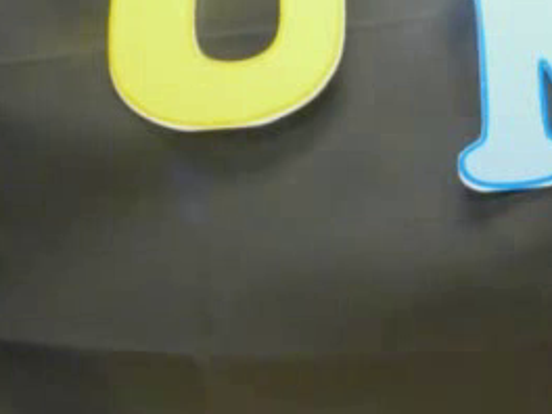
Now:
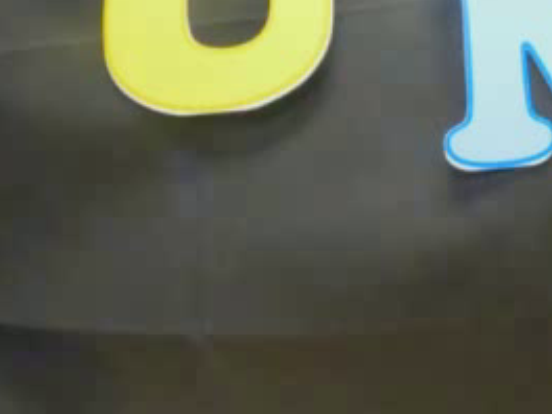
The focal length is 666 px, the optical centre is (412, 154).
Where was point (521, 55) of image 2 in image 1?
[538, 72]
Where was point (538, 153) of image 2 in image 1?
out of view
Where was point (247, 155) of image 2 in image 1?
[255, 172]
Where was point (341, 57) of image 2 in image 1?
[353, 73]
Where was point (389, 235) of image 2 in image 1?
[401, 255]
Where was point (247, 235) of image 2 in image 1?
[255, 253]
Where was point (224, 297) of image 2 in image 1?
[230, 317]
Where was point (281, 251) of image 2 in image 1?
[289, 271]
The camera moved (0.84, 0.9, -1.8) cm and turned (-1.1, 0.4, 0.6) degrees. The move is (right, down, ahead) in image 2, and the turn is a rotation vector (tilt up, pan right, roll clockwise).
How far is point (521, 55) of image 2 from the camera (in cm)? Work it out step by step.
In image 1: (538, 72)
Lens distortion: too large to triangulate
Depth by eye: about 73.9 cm
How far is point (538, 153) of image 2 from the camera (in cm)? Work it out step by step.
In image 1: out of view, so can't triangulate
Depth by eye: about 73.8 cm
